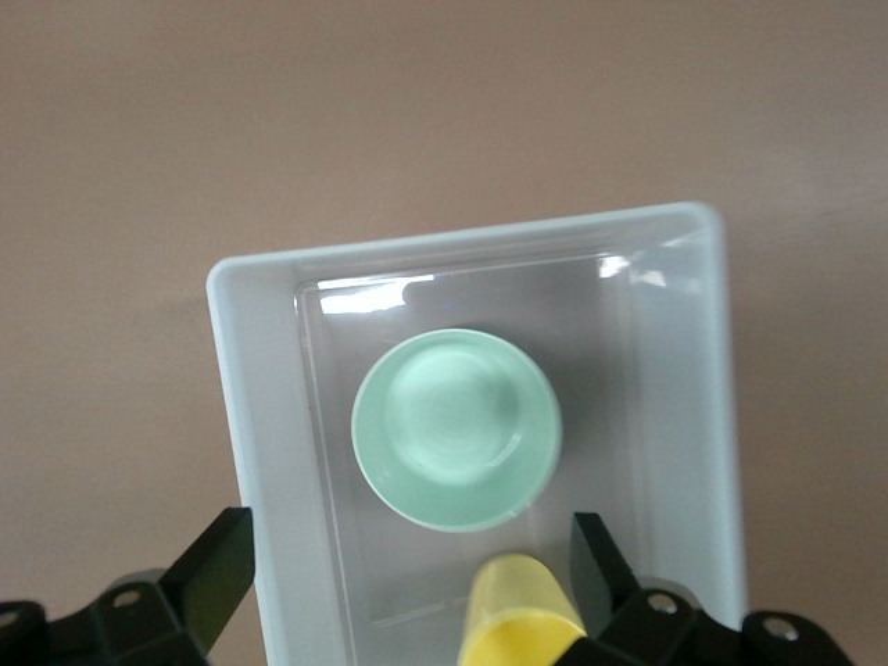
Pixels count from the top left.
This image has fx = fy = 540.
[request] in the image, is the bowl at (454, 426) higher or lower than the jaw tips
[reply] The bowl at (454, 426) is higher in the image.
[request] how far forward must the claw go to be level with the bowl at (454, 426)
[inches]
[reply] 7.6 in along the approach axis.
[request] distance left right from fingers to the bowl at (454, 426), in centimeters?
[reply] My estimate is 1.4 cm to the right.
